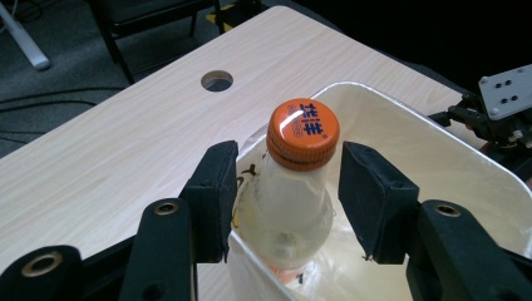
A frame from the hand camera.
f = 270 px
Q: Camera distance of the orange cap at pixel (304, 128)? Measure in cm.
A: 8.5 cm
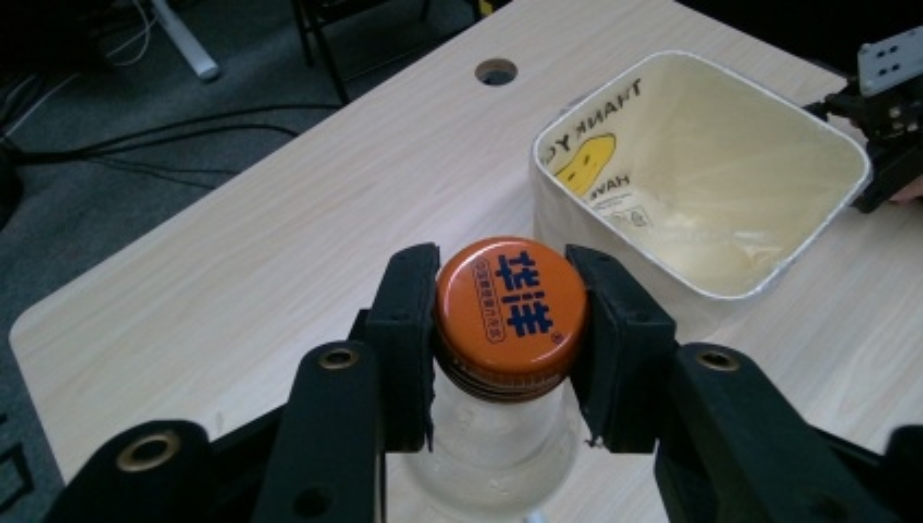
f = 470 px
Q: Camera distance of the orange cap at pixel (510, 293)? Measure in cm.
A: 8.8 cm
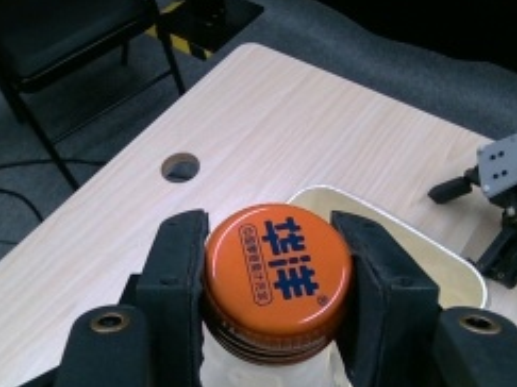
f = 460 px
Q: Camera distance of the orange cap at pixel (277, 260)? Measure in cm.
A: 8.8 cm
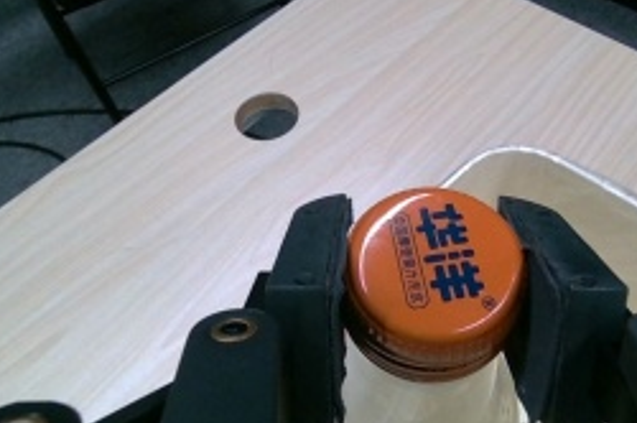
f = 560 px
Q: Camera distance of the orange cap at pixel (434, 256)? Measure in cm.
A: 8.8 cm
